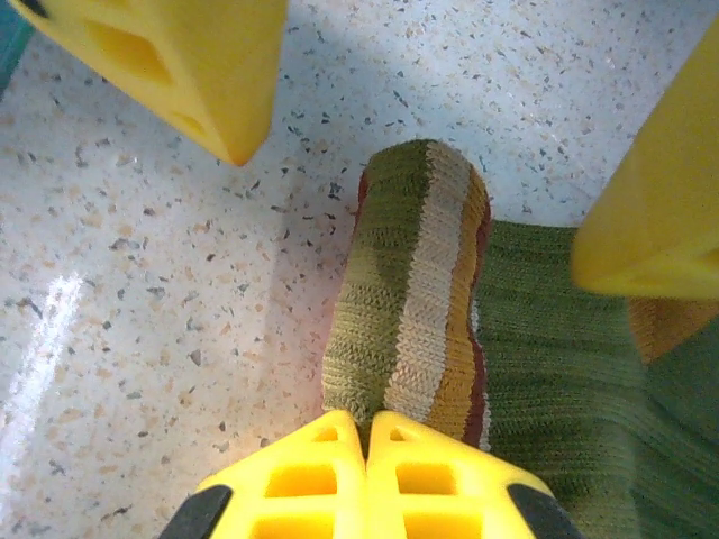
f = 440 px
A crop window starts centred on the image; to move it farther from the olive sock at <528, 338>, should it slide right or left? Left.
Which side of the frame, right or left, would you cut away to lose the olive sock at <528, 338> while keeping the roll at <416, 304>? Right.
